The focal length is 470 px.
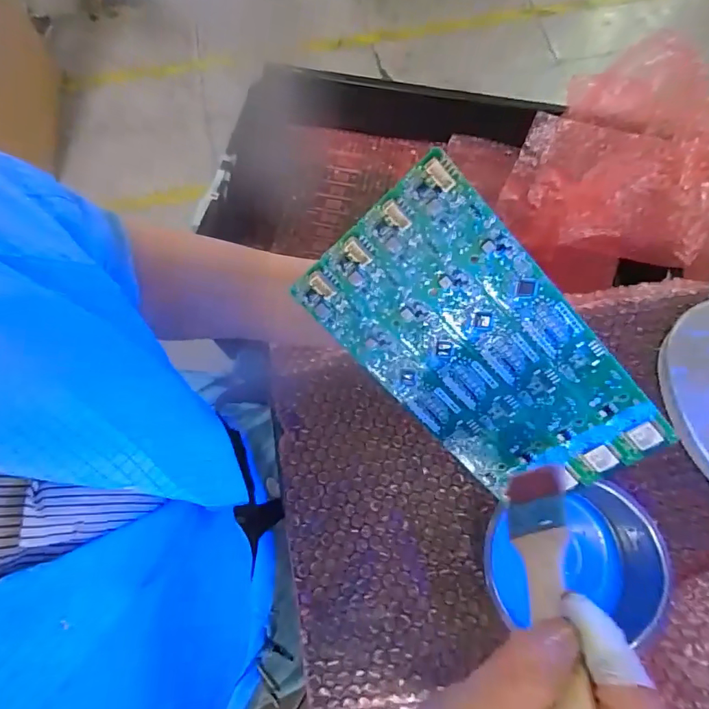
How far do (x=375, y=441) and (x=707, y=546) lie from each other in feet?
0.911

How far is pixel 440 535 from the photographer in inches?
15.13

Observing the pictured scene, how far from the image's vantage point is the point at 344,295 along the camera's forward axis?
244mm

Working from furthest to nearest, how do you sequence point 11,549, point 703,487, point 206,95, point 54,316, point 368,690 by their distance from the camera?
point 206,95
point 703,487
point 368,690
point 54,316
point 11,549

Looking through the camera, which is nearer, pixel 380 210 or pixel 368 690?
pixel 380 210

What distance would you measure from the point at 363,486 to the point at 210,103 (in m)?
1.668

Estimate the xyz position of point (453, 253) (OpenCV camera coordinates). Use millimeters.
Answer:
(48, -49, 226)

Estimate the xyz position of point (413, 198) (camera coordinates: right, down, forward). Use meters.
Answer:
(0.028, -0.073, 0.217)

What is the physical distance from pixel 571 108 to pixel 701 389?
43.4cm

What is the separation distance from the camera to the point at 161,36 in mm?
1738

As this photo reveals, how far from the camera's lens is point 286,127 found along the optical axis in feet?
2.458

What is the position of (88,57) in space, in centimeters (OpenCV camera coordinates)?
(-100.8, -112.5, 177.2)

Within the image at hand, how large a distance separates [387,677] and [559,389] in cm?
25.3

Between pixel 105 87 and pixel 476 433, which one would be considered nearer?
pixel 476 433

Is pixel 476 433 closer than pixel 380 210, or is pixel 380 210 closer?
pixel 380 210

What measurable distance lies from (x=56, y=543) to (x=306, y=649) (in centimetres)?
24.7

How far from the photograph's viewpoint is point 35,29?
70.15 inches

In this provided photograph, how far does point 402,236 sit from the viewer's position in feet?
0.741

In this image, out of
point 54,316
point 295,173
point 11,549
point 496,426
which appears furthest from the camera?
point 295,173

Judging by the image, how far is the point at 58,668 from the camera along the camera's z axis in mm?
165

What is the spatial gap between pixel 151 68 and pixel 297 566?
1.933 meters

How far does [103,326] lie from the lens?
248 mm

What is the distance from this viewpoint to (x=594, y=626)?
168mm
